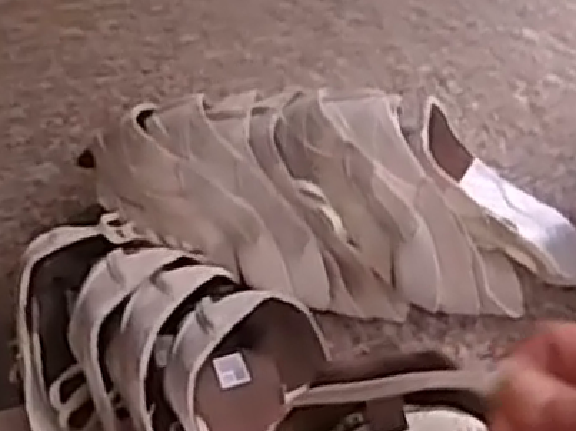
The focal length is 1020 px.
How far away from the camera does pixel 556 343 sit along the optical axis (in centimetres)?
35.2

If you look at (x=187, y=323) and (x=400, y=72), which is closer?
(x=187, y=323)

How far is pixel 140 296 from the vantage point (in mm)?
837

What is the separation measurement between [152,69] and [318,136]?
0.32m

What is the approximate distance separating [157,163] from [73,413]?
0.21 metres

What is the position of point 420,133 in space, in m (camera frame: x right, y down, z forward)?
(0.114, -0.071, 0.872)

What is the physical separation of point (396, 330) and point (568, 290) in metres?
0.17

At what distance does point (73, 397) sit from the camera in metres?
0.86

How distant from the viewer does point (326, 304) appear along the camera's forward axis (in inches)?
35.31

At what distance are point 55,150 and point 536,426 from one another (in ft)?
2.66

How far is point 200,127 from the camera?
0.90m

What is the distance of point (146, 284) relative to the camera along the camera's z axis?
84.1 cm

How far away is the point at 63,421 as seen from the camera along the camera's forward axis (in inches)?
33.54

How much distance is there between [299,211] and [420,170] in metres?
0.11

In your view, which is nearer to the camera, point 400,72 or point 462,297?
point 462,297

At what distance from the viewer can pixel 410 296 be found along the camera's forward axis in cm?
85.4

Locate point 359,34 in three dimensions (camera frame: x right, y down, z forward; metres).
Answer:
(0.079, -0.201, 1.128)

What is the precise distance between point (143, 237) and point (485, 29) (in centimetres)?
46.3

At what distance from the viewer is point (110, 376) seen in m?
0.84

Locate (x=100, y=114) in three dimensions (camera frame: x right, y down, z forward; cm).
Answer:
(-19.5, -10.7, 109.7)
